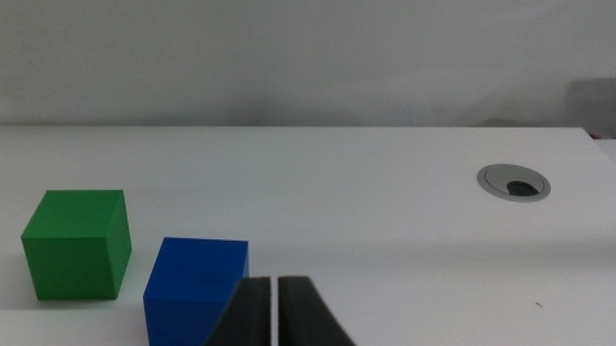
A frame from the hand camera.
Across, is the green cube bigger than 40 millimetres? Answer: Yes.
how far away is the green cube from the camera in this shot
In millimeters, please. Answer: 346 millimetres.
